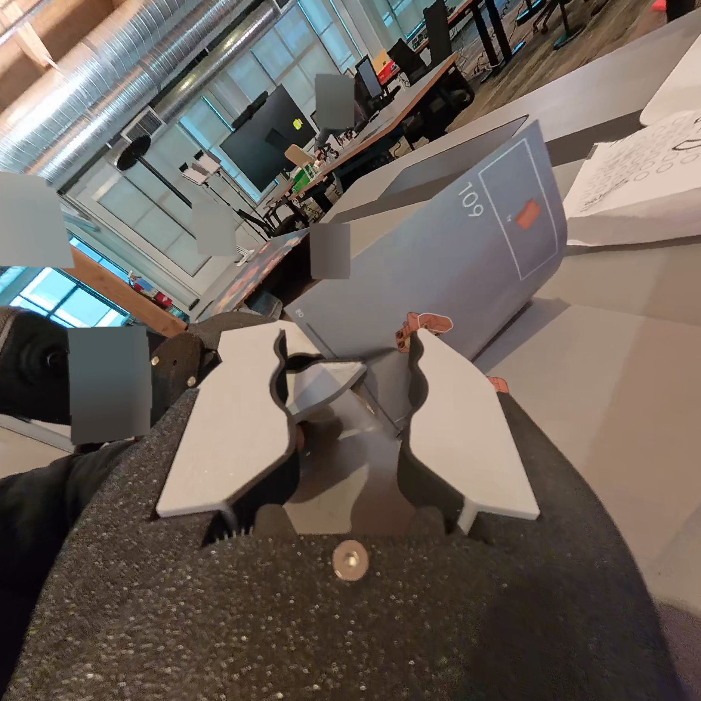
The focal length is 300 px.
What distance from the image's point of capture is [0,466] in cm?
213.2

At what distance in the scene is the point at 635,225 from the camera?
161 mm

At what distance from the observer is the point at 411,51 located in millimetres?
3631

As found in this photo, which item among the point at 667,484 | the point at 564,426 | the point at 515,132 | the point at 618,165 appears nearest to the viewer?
the point at 667,484

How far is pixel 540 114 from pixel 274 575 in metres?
0.486

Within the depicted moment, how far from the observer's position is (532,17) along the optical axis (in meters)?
4.098

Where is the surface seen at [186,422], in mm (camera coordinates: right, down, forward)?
(-43, 19, 79)

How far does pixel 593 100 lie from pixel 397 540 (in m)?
0.430

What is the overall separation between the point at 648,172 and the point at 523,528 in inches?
8.16

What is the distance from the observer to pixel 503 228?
0.482 feet

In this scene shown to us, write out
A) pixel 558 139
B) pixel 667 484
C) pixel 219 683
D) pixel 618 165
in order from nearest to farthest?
pixel 219 683 → pixel 667 484 → pixel 618 165 → pixel 558 139

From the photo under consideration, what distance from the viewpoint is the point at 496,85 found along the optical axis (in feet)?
11.081

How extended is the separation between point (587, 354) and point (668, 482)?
0.207 ft

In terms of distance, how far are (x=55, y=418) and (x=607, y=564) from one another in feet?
0.679

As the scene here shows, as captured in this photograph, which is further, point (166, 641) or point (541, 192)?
point (541, 192)

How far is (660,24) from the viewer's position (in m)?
1.901

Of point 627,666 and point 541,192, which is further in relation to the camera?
point 541,192

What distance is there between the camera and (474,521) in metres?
0.062

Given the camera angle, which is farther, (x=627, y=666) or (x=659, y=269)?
(x=659, y=269)

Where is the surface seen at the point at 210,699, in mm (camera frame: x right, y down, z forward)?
(-17, 43, 36)

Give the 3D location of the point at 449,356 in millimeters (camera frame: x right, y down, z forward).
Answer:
(35, 2, 107)

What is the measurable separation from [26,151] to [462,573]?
5327mm

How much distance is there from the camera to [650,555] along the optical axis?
99mm
